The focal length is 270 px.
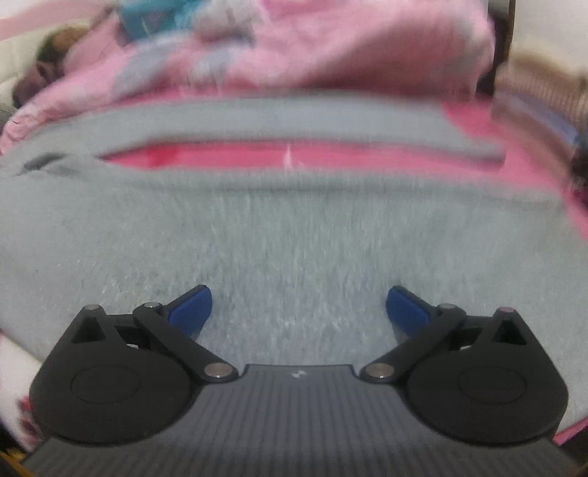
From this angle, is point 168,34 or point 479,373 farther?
point 168,34

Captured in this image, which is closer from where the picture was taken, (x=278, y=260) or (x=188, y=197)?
(x=278, y=260)

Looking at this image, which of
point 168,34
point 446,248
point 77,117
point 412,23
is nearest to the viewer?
point 446,248

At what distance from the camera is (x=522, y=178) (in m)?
0.313

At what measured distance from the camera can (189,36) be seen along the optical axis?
62.0 cm

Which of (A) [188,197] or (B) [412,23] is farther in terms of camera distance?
(B) [412,23]

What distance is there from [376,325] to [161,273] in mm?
128

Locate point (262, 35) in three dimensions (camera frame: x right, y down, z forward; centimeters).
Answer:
(-9.3, -50.3, 58.8)

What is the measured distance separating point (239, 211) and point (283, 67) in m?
0.455

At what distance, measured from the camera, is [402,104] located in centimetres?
54.0

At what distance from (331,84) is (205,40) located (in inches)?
17.43

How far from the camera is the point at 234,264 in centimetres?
16.3

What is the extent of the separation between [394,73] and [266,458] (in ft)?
2.034

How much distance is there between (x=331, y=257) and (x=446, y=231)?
10.1cm

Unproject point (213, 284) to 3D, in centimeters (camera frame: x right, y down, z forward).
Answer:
(-4.9, 3.3, 15.1)

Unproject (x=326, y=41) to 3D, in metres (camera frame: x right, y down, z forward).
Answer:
(0.061, -0.402, 0.491)

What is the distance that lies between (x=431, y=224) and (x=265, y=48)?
2.016 feet

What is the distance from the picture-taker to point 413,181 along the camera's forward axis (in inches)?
9.86

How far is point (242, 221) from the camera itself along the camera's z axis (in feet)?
0.638

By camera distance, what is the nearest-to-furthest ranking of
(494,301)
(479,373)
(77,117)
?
1. (479,373)
2. (494,301)
3. (77,117)

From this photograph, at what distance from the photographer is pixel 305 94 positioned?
513 mm

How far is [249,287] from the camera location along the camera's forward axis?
15.1 cm

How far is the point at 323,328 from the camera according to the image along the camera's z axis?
13.2cm
